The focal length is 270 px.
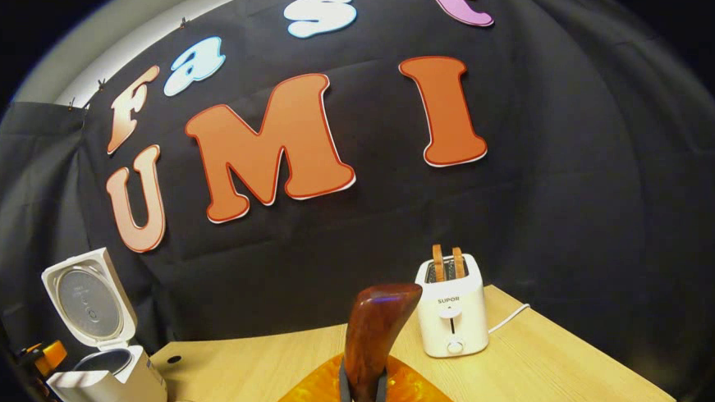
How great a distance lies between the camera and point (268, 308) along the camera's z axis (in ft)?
1.958

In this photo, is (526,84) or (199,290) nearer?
(526,84)

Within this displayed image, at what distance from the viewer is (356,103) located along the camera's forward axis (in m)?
0.535

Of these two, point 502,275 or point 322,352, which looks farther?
point 502,275

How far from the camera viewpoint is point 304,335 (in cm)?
59.4

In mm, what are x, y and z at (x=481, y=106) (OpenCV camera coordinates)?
(283, -262, 530)

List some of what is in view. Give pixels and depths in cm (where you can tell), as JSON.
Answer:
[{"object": "white toaster", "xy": [451, 314], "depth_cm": 36.0}, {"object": "brown wooden spoon", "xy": [373, 331], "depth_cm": 8.9}, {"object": "cooker", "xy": [107, 380]}]

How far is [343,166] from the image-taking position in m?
0.547

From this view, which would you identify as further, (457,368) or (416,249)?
(416,249)

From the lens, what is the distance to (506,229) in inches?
22.31

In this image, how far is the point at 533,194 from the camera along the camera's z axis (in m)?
0.542

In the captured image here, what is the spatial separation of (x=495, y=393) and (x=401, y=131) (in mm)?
579

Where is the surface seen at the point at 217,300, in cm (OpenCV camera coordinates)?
(-39.0, 29.5, 59.7)

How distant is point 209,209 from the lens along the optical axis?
0.564 meters

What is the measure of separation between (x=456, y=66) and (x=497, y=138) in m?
0.217

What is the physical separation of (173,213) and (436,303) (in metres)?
0.663

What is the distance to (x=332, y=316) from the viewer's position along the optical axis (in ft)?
1.968

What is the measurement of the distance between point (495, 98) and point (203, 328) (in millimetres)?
1084
